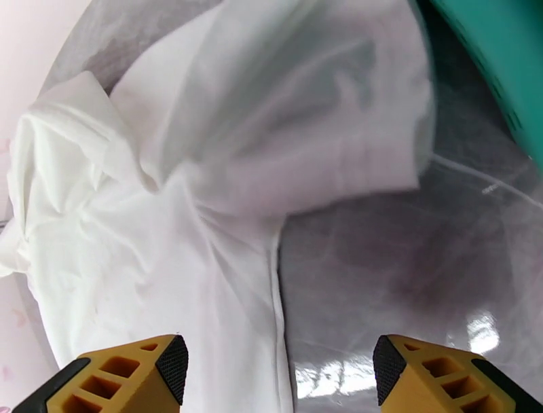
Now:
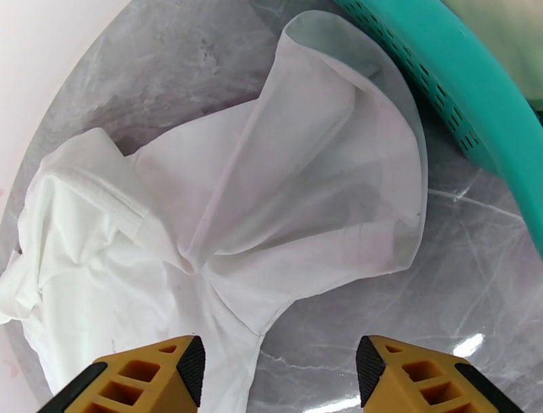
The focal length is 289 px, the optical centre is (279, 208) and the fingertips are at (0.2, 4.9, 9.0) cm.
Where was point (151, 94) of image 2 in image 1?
[147, 35]
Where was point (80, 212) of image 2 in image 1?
[58, 152]
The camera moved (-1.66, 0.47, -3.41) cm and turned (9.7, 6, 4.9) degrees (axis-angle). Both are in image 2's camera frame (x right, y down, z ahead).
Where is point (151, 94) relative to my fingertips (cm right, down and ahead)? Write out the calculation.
In image 1: (147, 35)
Lens distortion: too large to triangulate
Depth by eye ≈ 19.2 cm
Right of the camera ≈ -9.9 cm
Down from the camera ≈ -8.8 cm
Offset = (right, down, depth) − fingertips = (-9.9, -8.8, 19.2) − (0.2, 4.9, 9.0) = (-10.1, -13.7, 10.2) cm
If I closed now, would that point be between the fingertips? no
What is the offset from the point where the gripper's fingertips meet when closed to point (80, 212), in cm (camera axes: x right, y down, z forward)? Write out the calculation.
In image 1: (58, 152)
Lens distortion: too large to triangulate
Depth by eye ≈ 16.2 cm
Right of the camera ≈ -13.9 cm
Down from the camera ≈ 0.3 cm
Offset = (right, down, depth) − fingertips = (-13.9, 0.3, 16.2) − (0.2, 4.9, 9.0) = (-14.1, -4.6, 7.2) cm
If I closed now, would that point be between the fingertips? no
